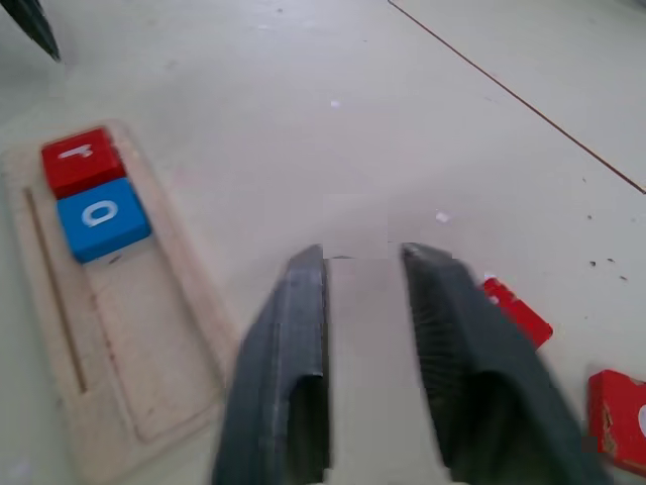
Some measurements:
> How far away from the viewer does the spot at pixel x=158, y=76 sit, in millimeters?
245 millimeters
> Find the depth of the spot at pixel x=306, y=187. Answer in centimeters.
19.9 centimeters
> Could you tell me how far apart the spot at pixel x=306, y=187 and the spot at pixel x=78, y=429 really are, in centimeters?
13.5 centimeters
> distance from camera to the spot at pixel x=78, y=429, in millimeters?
132 millimeters
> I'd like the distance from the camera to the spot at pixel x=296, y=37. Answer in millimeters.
273 millimeters
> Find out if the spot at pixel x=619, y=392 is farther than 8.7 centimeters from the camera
yep
